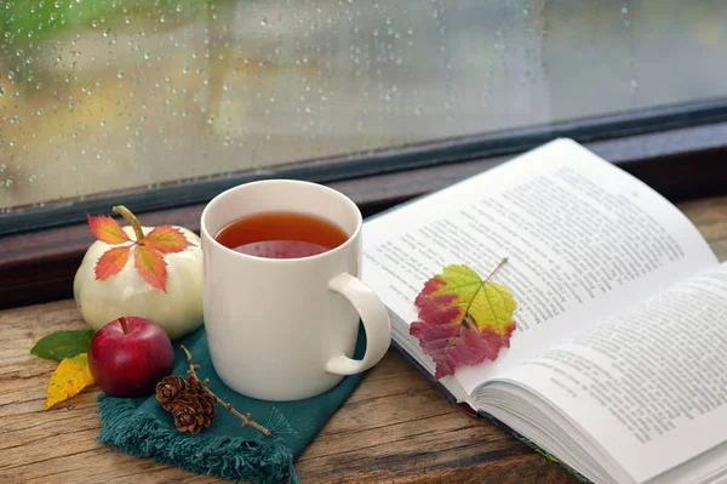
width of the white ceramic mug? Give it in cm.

8.6

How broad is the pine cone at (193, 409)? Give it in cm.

2.3

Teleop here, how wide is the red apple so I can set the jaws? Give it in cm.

4.6

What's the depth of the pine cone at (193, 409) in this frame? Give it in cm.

69.2

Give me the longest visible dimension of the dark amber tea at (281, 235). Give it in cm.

7.2

